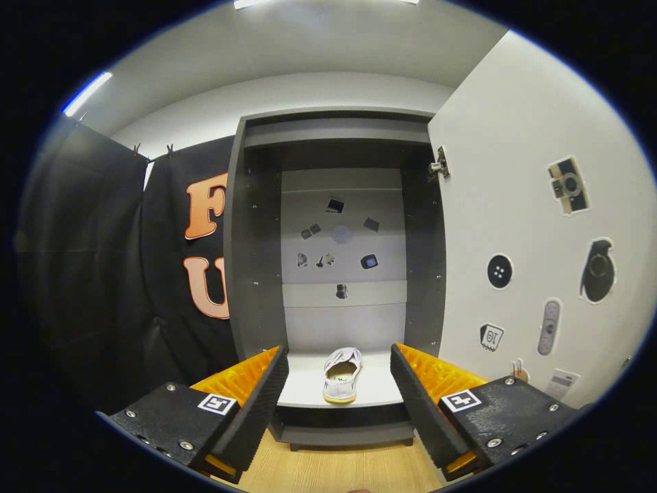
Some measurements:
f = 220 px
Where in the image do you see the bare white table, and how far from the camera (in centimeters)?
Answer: not in the image
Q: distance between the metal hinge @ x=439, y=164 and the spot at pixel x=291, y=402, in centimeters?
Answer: 55.1
